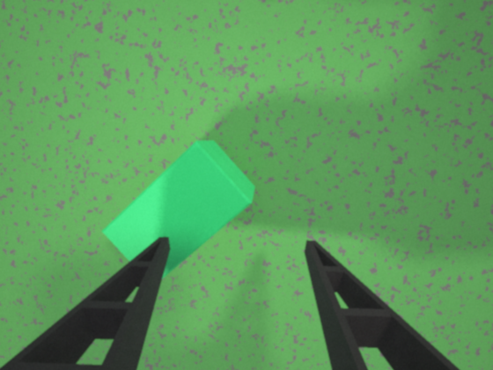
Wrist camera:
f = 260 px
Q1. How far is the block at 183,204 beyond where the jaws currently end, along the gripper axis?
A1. approximately 11 mm

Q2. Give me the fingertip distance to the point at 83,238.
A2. approximately 115 mm

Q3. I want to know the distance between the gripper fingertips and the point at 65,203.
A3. approximately 122 mm

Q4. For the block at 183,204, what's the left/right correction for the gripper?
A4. 24 mm left

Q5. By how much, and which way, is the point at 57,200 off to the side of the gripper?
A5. 115 mm left

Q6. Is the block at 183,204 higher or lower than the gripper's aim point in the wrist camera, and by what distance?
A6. 13 mm up

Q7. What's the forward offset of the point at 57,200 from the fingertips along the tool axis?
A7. approximately 53 mm

